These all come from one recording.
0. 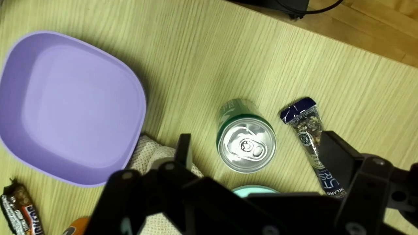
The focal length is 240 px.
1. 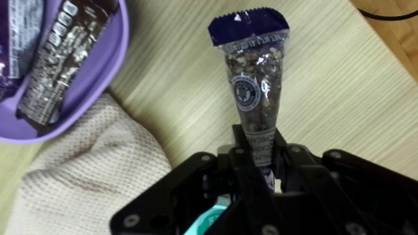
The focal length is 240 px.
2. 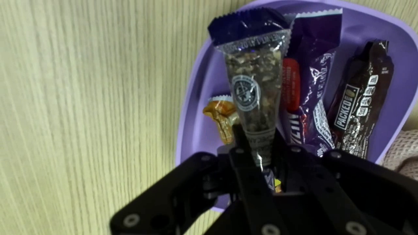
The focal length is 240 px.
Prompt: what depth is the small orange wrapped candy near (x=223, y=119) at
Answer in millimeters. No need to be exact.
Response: Roughly 176 mm

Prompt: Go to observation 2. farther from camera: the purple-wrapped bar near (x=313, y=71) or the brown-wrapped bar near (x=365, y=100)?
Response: The brown-wrapped bar

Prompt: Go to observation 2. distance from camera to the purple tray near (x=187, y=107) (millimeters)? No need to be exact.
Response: Roughly 163 mm

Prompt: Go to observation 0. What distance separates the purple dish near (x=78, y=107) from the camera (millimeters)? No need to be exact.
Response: Roughly 326 mm

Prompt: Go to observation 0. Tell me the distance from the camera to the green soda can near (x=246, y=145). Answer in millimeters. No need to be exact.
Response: Roughly 218 mm

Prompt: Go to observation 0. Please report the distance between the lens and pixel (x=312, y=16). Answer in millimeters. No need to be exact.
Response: Roughly 941 mm

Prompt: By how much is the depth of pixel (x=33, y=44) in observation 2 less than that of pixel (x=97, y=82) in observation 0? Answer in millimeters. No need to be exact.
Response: 161 mm

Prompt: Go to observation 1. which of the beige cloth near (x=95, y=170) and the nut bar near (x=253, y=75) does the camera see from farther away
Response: The beige cloth

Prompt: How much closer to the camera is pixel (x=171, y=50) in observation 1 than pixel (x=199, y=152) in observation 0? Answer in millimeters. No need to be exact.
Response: 124 mm

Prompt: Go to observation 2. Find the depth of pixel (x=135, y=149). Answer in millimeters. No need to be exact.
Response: Roughly 205 mm

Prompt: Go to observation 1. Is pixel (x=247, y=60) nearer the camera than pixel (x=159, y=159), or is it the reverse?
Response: Pixel (x=247, y=60)

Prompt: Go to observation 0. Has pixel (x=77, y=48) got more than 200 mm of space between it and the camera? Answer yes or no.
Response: Yes

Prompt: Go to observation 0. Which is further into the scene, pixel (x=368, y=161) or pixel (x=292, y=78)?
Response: Pixel (x=292, y=78)

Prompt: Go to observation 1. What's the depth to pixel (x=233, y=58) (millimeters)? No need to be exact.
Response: Roughly 132 mm

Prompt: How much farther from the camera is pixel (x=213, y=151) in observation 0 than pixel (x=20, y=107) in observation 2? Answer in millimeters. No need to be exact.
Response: 160 mm

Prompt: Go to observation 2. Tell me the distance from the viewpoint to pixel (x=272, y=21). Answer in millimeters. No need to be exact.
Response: Roughly 122 mm

